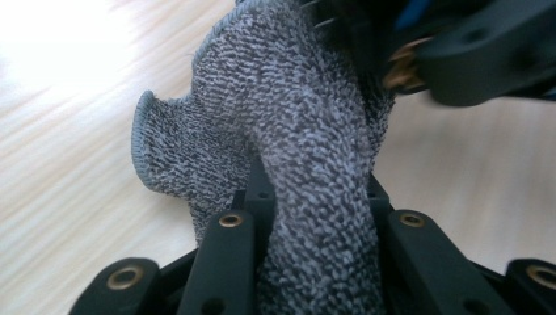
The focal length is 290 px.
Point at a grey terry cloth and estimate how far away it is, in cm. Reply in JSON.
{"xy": [278, 104], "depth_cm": 8.4}
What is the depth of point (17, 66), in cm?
16.9
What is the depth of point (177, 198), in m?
0.140
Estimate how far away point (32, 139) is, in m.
0.148
